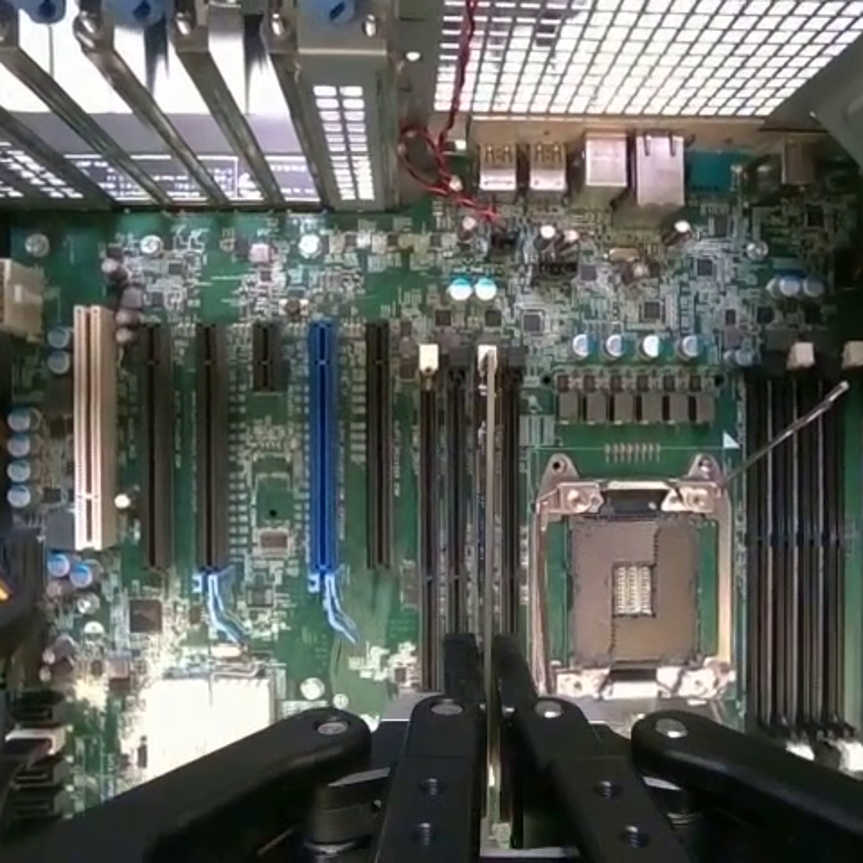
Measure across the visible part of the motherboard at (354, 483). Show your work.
Actual size ~ 32.1 cm
Opposite edges: (15, 513), (859, 439)
Size in the image = sqrt((859 - 15)**2 + (513 - 439)**2) = 847 px
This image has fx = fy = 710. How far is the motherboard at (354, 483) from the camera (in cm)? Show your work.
Distance from the camera = focal length * actual size / size in the image = 710 * 32.1 / 847 = 26.9 cm
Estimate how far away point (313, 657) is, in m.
0.265
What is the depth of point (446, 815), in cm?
7.8
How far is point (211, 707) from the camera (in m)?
0.261
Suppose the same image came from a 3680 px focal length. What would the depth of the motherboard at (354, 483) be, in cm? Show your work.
Distance from the camera = focal length * actual size / size in the image = 3680 * 32.1 / 847 = 139.5 cm
